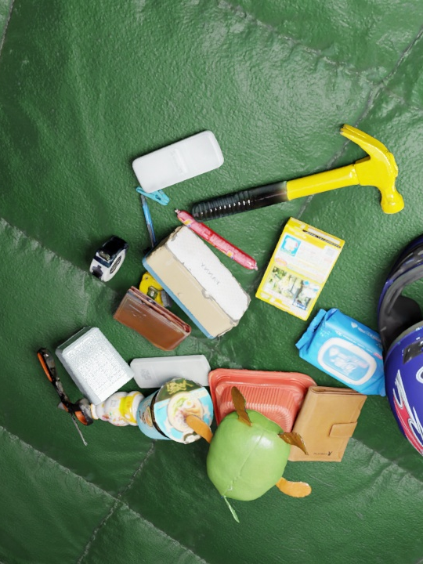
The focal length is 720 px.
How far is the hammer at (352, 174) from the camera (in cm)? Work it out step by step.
Edge pixels: (190, 210), (404, 201)
Actual span across the line of sight ≈ 29.8 cm
Span in pixels = sqrt((404 - 190)^2 + (210 - 201)^2) = 214 px
Distance from the camera = focal length * actual span / span in pixels = 720 * 29.8 / 214 = 100.3 cm
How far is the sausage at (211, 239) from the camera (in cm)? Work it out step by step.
Edge pixels: (174, 211), (257, 269)
Actual span across the line of sight ≈ 15.4 cm
Span in pixels = sqrt((257 - 174)^2 + (269 - 211)^2) = 101 px
Distance from the camera = focal length * actual span / span in pixels = 720 * 15.4 / 101 = 109.8 cm
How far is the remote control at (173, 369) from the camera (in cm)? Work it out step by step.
Edge pixels: (133, 373), (210, 369)
Actual span across the line of sight ≈ 13.6 cm
Span in pixels = sqrt((210 - 133)^2 + (373 - 369)^2) = 77 px
Distance from the camera = focal length * actual span / span in pixels = 720 * 13.6 / 77 = 127.2 cm
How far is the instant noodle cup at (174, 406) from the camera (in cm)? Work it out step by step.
Edge pixels: (135, 415), (213, 415)
Actual span across the line of sight ≈ 13.6 cm
Span in pixels = 213 - 135 = 78 px
Distance from the camera = focal length * actual span / span in pixels = 720 * 13.6 / 78 = 125.5 cm
